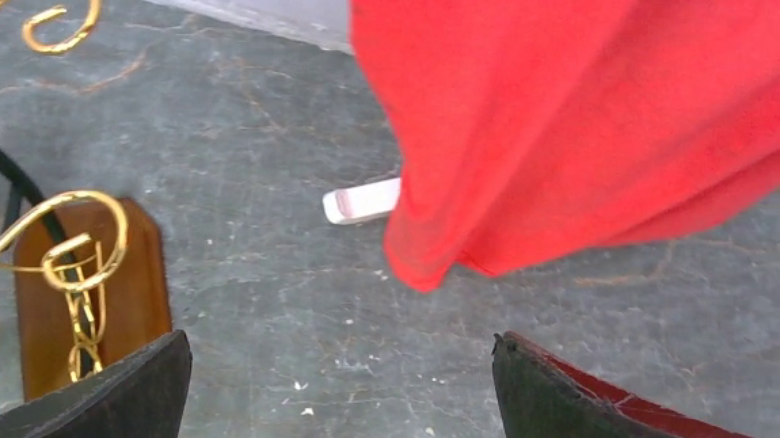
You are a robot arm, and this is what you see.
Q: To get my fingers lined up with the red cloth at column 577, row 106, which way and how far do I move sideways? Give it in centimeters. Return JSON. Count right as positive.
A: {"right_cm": 11.0}
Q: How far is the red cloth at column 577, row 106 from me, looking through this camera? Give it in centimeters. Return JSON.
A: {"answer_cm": 24.5}
